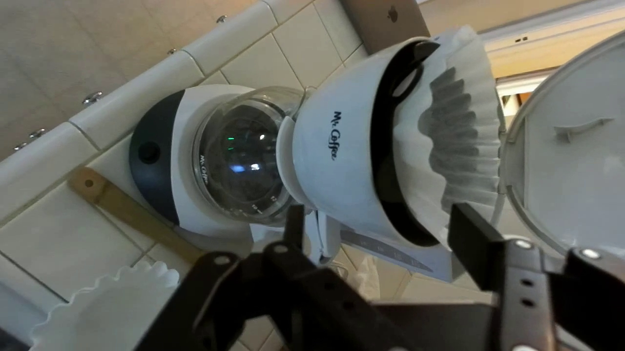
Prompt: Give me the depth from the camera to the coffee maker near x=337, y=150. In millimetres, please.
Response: 230 millimetres

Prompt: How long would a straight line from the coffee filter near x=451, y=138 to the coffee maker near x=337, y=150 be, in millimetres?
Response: 125 millimetres

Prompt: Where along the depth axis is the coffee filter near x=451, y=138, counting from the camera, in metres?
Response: 0.301 metres

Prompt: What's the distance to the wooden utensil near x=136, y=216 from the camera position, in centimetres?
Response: 39.8 centimetres

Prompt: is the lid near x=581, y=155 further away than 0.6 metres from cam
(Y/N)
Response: N

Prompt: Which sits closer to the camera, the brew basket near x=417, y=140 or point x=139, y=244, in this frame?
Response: the brew basket near x=417, y=140

